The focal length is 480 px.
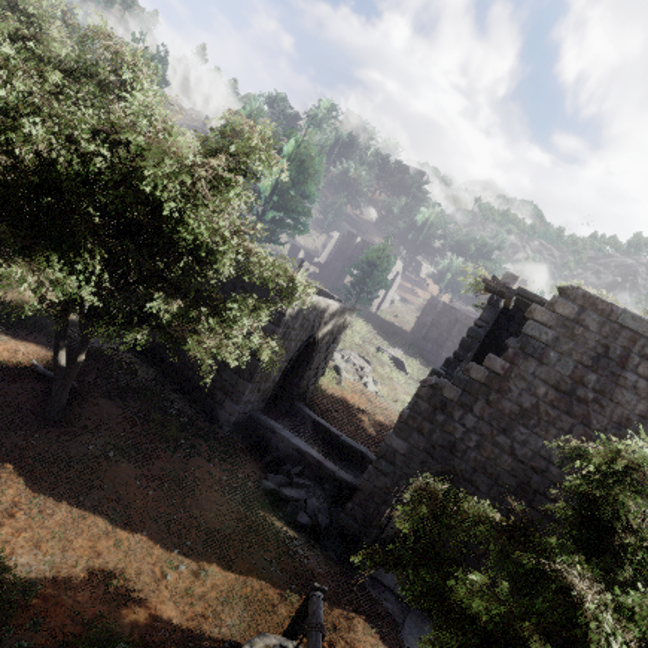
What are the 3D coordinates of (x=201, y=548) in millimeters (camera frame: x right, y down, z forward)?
(-2760, 5097, 10401)

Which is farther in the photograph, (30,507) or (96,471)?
(96,471)

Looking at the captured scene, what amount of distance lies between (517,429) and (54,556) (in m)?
10.8

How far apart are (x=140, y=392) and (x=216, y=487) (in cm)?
405

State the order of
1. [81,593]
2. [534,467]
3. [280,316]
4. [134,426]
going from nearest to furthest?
[81,593]
[534,467]
[134,426]
[280,316]

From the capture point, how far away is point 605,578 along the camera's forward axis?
5.68 metres

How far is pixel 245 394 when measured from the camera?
15478mm

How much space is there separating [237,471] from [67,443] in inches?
187

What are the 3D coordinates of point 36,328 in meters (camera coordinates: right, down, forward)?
(-9.57, 0.19, 16.04)

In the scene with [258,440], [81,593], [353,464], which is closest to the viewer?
[81,593]

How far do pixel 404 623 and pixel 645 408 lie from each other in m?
8.19

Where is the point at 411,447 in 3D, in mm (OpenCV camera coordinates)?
(2510, 3538, 13283)

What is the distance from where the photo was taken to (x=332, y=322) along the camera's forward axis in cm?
1886

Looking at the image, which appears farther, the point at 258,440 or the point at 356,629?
the point at 258,440

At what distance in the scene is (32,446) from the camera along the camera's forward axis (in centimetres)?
1046

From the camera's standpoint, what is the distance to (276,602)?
33.0ft

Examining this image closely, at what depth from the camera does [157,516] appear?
34.3ft

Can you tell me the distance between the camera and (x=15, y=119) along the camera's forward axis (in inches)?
328

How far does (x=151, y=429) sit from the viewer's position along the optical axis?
1320 cm

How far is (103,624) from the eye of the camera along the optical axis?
7.53m

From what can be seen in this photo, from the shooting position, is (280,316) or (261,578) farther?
(280,316)

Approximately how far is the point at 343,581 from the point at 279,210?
959 inches

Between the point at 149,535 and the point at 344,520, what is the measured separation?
603cm
